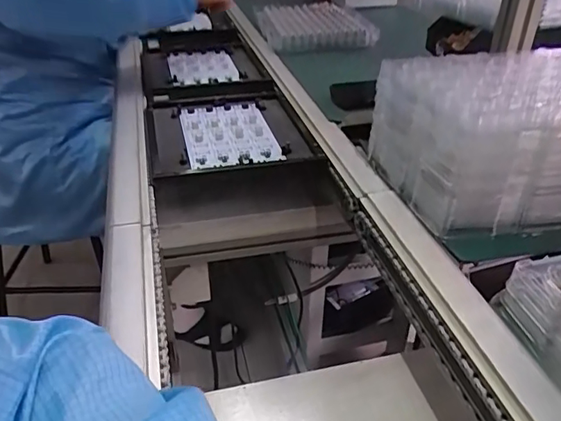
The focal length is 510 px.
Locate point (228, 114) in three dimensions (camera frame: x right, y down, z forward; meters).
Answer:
(-0.085, -0.157, 0.830)

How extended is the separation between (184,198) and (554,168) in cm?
46.0

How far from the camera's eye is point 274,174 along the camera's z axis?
68.4 cm

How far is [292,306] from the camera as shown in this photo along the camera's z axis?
107.4 cm

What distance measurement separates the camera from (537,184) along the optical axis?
1.753 feet

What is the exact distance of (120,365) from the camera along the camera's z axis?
0.312 m

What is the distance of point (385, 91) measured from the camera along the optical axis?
2.118 feet

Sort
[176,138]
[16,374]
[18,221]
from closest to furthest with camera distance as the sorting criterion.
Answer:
1. [16,374]
2. [176,138]
3. [18,221]

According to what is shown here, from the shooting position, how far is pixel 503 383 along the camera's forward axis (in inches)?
15.38

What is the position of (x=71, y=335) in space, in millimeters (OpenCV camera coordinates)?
(-126, 75, 305)

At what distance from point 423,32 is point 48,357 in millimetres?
973

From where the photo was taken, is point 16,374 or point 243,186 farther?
point 243,186

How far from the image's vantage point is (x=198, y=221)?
0.766m

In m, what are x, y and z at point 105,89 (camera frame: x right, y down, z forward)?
(-0.367, -0.255, 1.065)

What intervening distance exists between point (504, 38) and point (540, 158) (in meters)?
0.316

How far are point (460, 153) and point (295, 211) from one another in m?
0.333

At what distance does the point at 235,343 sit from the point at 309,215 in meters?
0.706

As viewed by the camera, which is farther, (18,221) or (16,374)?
(18,221)

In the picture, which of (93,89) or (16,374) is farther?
(93,89)

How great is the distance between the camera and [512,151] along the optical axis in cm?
49.7

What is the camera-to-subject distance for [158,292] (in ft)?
2.529

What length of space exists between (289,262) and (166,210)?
426 millimetres

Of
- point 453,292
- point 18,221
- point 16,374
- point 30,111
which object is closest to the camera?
point 16,374
